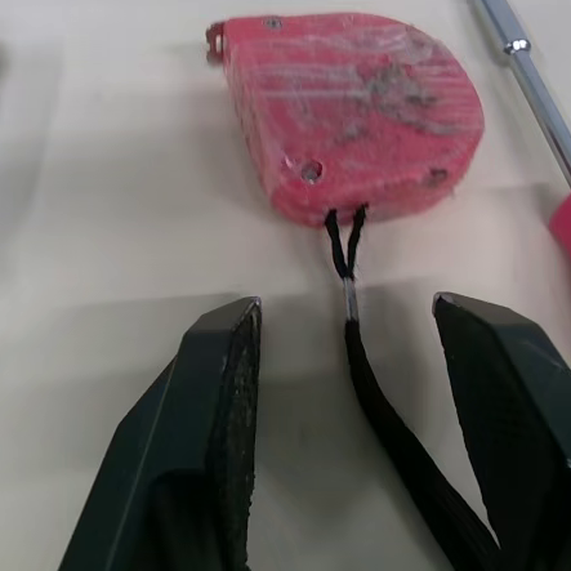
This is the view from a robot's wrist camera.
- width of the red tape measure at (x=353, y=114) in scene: 58 mm.
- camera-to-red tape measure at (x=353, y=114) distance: 116 mm.
